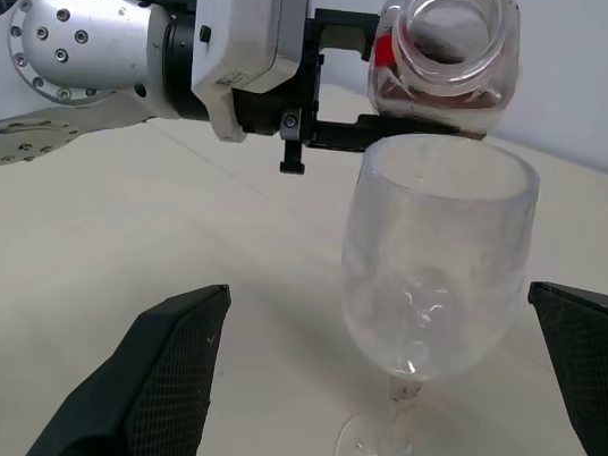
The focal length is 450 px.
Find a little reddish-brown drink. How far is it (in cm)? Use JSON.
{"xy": [427, 91], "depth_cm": 16.3}
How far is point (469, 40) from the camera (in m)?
0.153
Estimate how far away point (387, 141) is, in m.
0.144
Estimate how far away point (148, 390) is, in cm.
6.3
